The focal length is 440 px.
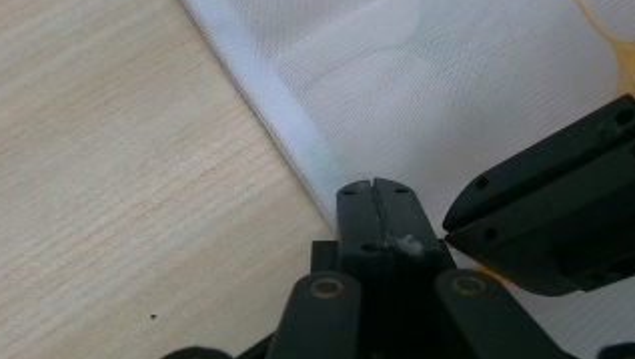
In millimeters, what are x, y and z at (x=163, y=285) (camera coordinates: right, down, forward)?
(-37, 25, 105)

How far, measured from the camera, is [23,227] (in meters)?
0.10

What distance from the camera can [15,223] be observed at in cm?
10.5

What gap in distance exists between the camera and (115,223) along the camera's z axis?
10.7 centimetres

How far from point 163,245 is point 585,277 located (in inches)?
3.55

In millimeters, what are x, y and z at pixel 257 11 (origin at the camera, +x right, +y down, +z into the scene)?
(-16, -46, 121)

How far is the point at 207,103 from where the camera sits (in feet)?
0.38

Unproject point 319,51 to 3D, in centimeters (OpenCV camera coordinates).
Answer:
(0.1, -3.5, 12.0)

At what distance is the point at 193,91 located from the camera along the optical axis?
11.5 cm

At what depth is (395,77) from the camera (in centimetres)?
12.0

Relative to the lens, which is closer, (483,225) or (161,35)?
(483,225)

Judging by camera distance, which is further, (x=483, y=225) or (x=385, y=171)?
(x=385, y=171)

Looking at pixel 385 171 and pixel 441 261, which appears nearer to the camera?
pixel 441 261

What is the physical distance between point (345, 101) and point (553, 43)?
6.7cm

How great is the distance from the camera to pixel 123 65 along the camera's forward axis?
11.5 centimetres

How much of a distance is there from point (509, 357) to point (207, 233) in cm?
8.1

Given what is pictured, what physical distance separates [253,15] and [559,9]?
92 mm

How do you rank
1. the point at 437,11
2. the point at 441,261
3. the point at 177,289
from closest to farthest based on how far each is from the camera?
the point at 441,261 < the point at 177,289 < the point at 437,11

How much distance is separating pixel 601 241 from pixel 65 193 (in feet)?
0.37

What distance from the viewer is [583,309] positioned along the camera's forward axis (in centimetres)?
11.4

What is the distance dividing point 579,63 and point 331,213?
0.290 feet

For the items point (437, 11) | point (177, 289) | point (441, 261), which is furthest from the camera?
point (437, 11)

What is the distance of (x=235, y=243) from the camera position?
10.9cm
